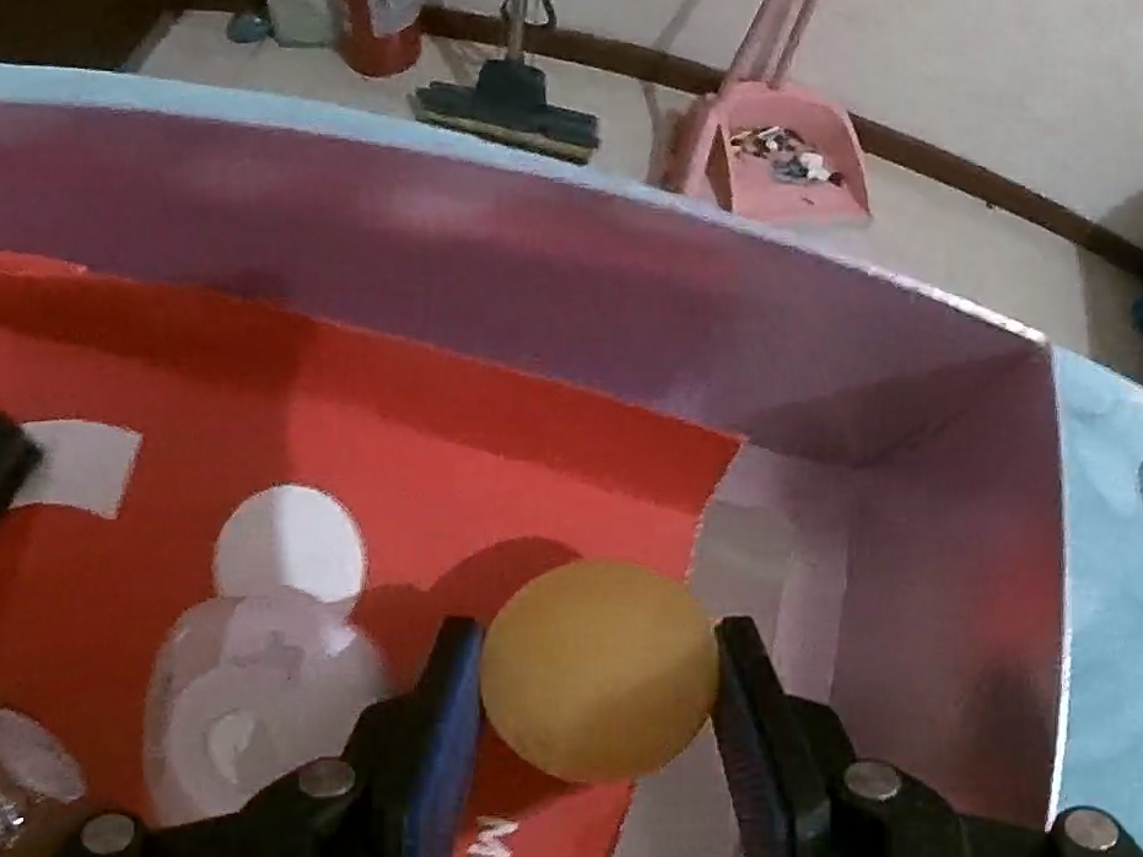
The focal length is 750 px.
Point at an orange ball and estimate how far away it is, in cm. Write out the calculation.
Pixel: (603, 662)
Endpoints: (600, 560), (600, 781)
Apparent size = 781 - 560 = 221 px
Actual size ≈ 3.5 cm
Distance = focal length · actual size / apparent size = 750 · 3.5 / 221 = 11.9 cm
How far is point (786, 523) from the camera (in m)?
0.159
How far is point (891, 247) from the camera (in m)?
1.104
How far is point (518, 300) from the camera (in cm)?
12.3
